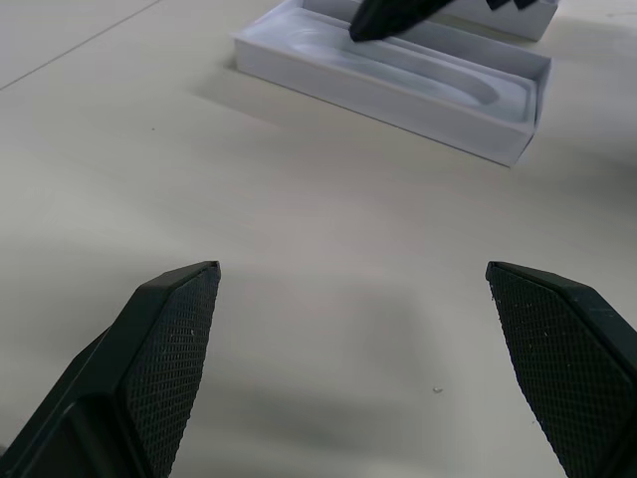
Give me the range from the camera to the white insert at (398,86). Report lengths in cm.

20.8

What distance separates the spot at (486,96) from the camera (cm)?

23.5

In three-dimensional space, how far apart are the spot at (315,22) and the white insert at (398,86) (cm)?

10.2

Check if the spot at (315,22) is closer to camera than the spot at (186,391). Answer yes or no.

No.

